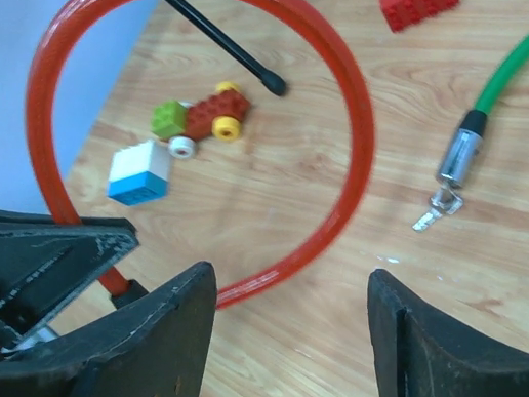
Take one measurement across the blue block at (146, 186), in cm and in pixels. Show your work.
Actual size ≈ 6.7 cm
Edge pixels: (110, 196), (167, 181)
Size in the image = √((167 − 110)² + (196 − 181)²) = 59 px
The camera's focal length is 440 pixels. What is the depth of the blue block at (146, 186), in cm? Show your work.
Depth = focal length × actual size / size in the image = 440 × 6.7 / 59 = 50.0 cm
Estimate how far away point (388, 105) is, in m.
0.387
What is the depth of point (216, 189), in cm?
46.2
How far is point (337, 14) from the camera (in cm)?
46.0
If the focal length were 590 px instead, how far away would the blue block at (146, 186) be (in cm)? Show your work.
Depth = focal length × actual size / size in the image = 590 × 6.7 / 59 = 67.0 cm
